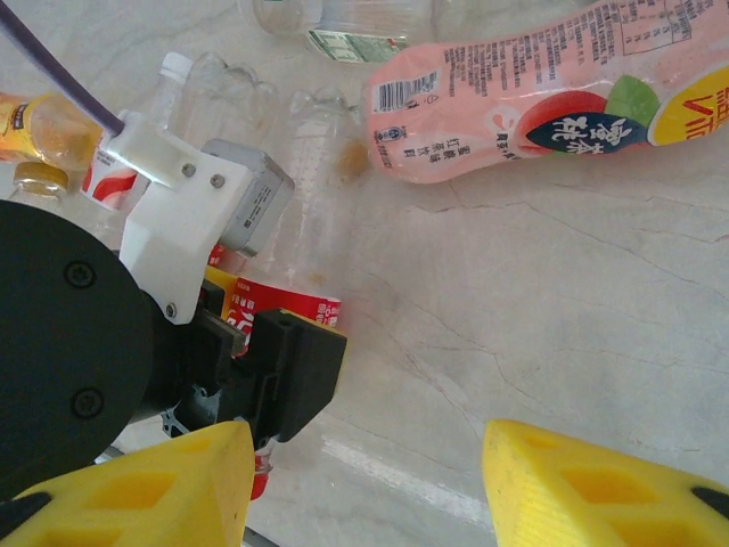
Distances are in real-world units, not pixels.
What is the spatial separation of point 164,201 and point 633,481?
0.166m

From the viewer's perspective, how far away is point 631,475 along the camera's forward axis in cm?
6.7

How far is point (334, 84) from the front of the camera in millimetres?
314

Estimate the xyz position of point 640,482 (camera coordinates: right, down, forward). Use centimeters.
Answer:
(4.1, 3.0, 6.5)

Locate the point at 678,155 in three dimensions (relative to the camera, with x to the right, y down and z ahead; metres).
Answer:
(0.160, -0.060, 0.222)

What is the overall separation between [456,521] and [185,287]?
0.636 ft

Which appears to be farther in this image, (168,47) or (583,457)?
(168,47)

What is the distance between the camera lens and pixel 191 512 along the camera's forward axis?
0.063 m

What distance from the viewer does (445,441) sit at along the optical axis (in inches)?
9.99

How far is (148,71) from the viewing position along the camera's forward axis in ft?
1.317

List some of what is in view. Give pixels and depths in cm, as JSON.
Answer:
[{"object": "small orange bottle", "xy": [34, 127], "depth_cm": 36.3}]

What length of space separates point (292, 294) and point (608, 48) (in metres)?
0.188

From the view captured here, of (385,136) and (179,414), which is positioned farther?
(385,136)

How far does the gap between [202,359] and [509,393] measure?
161 millimetres

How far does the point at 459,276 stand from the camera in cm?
26.2

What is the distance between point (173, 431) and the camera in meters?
0.194

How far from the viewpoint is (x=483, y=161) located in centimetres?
22.8

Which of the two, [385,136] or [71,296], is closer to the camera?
[71,296]
